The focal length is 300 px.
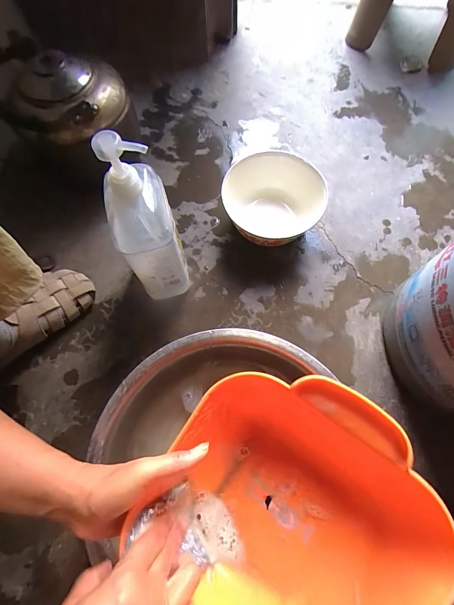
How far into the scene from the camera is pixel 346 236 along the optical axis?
1.908 feet

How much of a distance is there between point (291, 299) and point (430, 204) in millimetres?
352

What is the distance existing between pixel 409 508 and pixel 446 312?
8.52 inches

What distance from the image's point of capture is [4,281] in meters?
0.343

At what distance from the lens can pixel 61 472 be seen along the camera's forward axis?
260 mm

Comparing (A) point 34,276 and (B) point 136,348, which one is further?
(B) point 136,348

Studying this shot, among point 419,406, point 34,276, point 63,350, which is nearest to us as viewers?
point 34,276

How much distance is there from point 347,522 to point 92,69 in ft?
2.229

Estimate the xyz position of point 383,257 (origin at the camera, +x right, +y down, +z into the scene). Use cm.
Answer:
(29.7, -8.6, 57.1)

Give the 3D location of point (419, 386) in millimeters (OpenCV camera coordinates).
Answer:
(277, 121, 432)

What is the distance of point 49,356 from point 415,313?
0.578 meters

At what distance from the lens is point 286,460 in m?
0.322

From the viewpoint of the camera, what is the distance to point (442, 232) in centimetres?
58.2

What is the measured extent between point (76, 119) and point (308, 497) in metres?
0.597

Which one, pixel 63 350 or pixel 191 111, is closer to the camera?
pixel 63 350

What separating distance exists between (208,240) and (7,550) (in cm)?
56.5

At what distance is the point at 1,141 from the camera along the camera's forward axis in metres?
0.601

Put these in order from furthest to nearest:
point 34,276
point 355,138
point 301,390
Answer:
point 355,138, point 34,276, point 301,390

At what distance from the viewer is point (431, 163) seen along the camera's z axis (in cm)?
64.2

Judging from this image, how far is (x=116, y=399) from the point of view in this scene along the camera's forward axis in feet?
1.246

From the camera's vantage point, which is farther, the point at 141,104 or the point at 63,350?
the point at 141,104

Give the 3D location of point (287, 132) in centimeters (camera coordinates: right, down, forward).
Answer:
(13.4, -37.8, 66.6)

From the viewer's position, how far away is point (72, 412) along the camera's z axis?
47.7 centimetres
